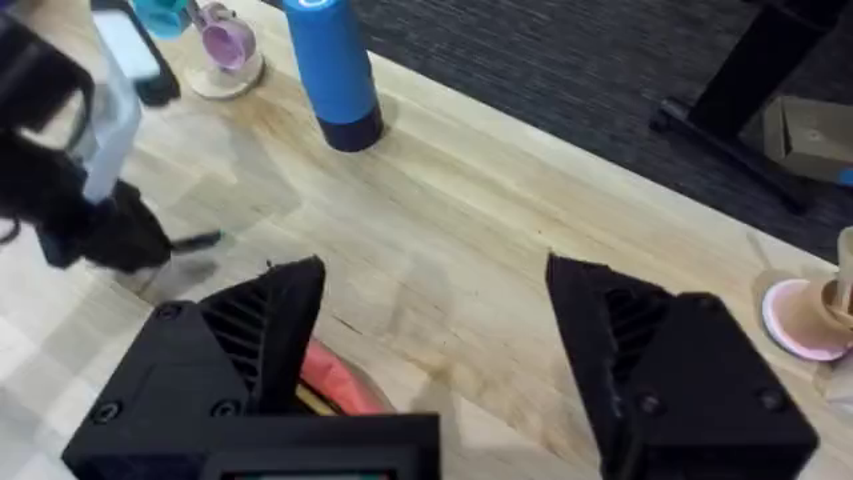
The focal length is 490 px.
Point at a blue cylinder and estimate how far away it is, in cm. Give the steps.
Location: (336, 74)
Opposite edges: (301, 80), (368, 63)
Size in the image = √((368 − 301)² + (80 − 63)²) = 69 px
True size ≈ 7.0 cm
Depth = focal length × true size / size in the image = 490 × 7.0 / 69 = 49.7 cm
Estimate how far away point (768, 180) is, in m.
1.439
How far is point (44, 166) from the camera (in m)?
0.355
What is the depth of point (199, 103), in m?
0.626
